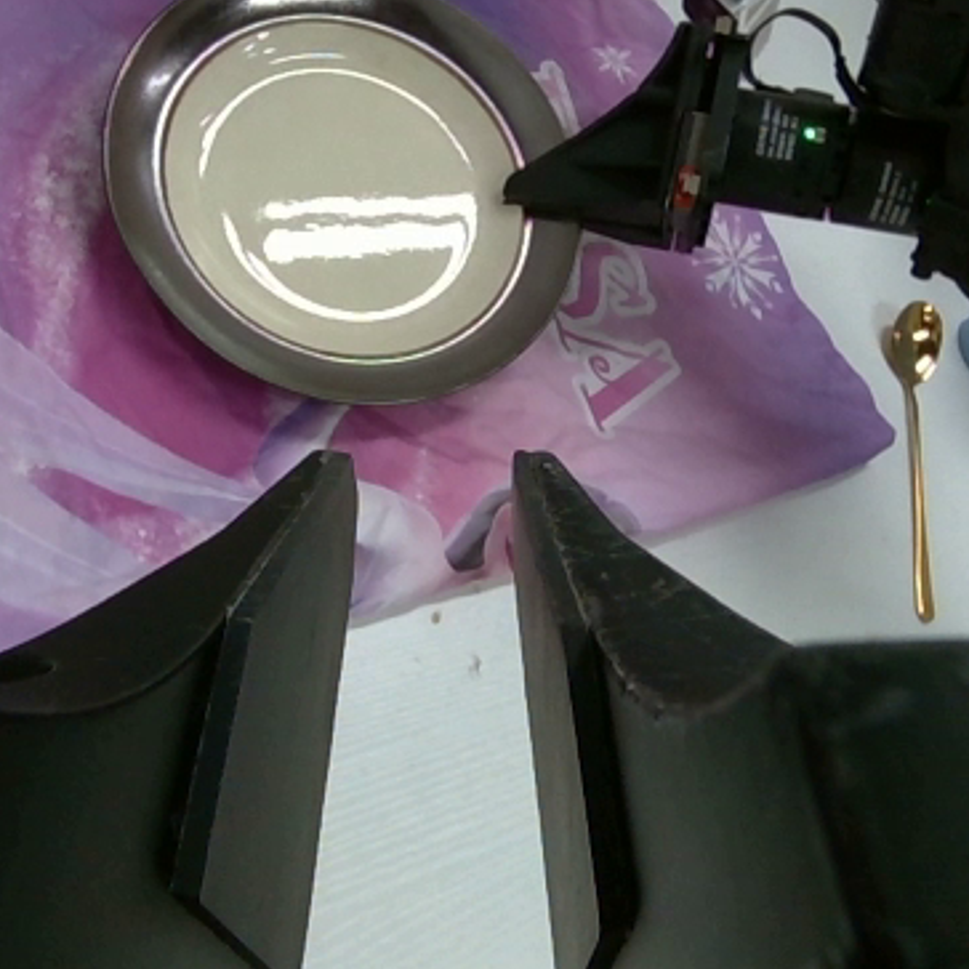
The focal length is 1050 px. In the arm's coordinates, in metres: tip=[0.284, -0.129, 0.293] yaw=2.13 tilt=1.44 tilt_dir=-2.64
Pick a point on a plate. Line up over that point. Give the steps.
Plate: at (320, 129)
Spot straight below the gripper: (127, 767)
Gap right in the image ≈ 0.042 m
Gap up in the image ≈ 0.299 m
Image right, in the arm's axes = (cos(yaw), sin(yaw)) = (cos(2.13), sin(2.13)) = (-0.531, 0.848)
Image up, in the arm's axes = (-sin(yaw), cos(yaw)) = (-0.848, -0.531)
Move = gap right * image right + gap up * image up = 0.042 * (-0.531, 0.848) + 0.299 * (-0.848, -0.531) = (-0.276, -0.123) m
Target = tip + move = (0.284, -0.129) + (-0.276, -0.123) = (0.008, -0.252) m
Distance to move = sqrt((-0.276)^2 + (-0.123)^2) = 0.302 m
Lined up before the move (within 0.02 m)? 0.302 >= 0.02, so no
